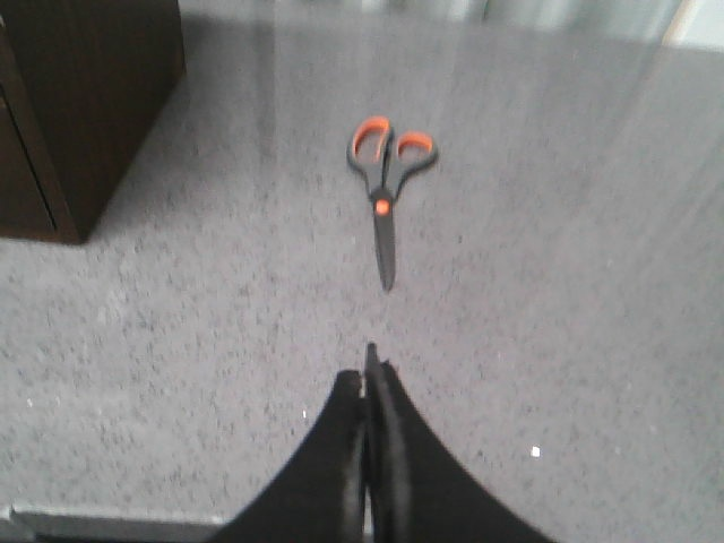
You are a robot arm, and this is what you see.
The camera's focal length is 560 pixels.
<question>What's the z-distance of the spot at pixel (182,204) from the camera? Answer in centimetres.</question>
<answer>41.7 centimetres.</answer>
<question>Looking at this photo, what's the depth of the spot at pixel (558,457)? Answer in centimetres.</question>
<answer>31.4 centimetres.</answer>
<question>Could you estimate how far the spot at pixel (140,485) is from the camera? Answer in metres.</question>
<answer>0.278 metres.</answer>
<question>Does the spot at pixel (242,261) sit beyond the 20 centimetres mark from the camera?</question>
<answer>Yes.</answer>
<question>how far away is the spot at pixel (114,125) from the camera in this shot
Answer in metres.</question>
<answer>0.400 metres.</answer>
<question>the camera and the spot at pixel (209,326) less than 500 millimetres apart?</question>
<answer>Yes.</answer>
